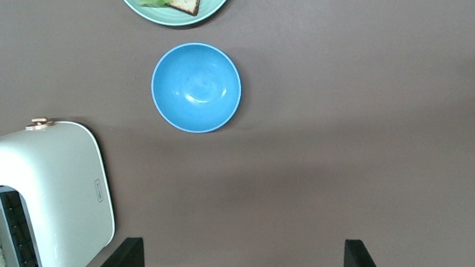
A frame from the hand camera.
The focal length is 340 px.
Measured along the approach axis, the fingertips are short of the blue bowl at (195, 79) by 0.39 m.
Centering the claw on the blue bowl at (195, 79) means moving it 0.11 m left and 0.09 m up.
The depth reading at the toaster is 0.43 m.
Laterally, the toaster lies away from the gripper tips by 0.27 m left.
